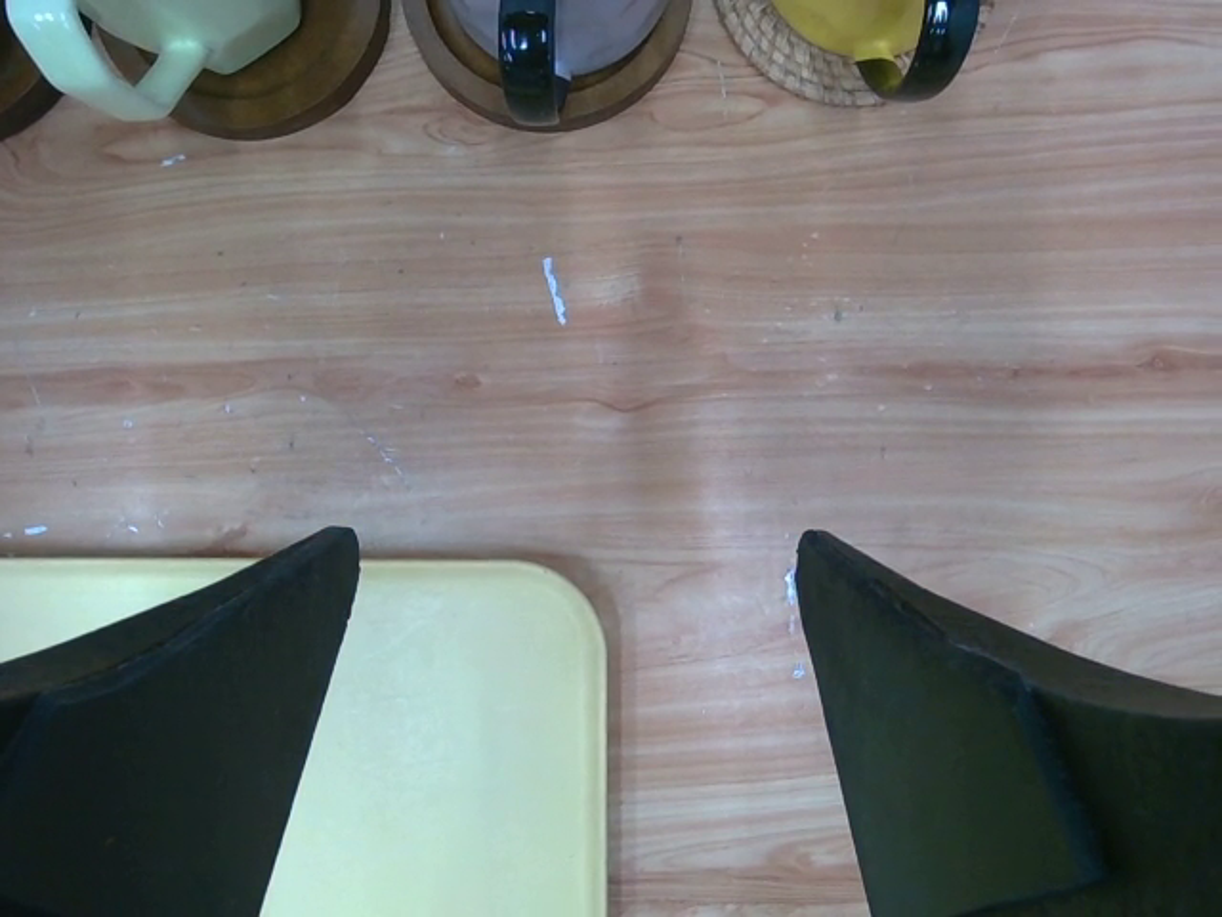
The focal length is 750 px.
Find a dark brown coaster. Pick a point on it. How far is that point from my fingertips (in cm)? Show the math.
Where the fingertips would meet: pixel (573, 551), depth ≈ 14.9 cm
Dark brown coaster: pixel (312, 75), depth ≈ 27.3 cm
Ahead = object depth − fingertip depth = 27.3 − 14.9 = 12.4 cm
Right of the fingertips ≈ -10.3 cm
Down from the fingertips ≈ -16.0 cm
Distance = √(ahead² + right² + down²) = √(12.4² + (-10.3)² + (-16.0)²) = 22.7 cm
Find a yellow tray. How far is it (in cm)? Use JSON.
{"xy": [451, 793], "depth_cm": 27.7}
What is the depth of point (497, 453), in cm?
28.1
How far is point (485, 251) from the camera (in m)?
0.282
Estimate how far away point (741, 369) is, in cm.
28.1
